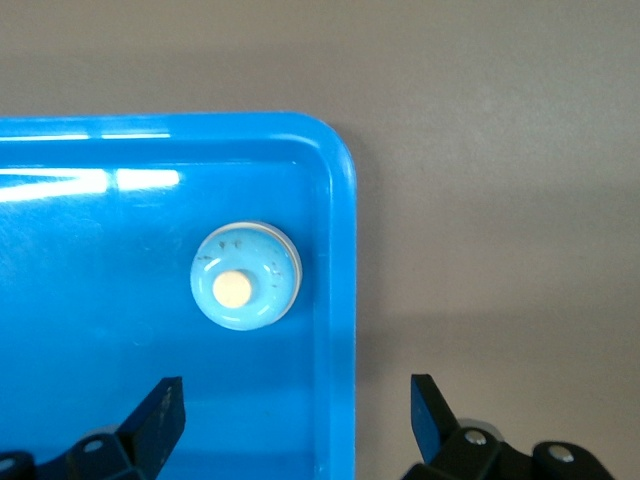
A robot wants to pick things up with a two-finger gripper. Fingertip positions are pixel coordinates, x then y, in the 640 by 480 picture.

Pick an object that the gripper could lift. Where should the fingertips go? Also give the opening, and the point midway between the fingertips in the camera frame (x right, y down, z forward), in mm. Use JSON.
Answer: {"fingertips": [[202, 217], [298, 322]], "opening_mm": 83, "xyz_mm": [-42, 17, 228]}

